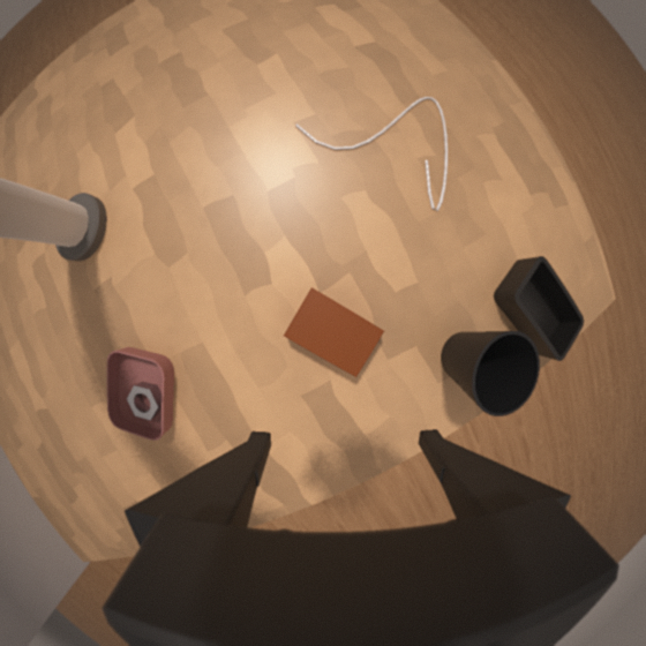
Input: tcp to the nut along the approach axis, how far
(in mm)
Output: 185
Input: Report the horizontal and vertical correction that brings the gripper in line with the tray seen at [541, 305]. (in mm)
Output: 278 to the right / 44 up
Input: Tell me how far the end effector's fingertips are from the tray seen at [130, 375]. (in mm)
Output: 316
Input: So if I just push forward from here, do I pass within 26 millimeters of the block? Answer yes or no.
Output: yes
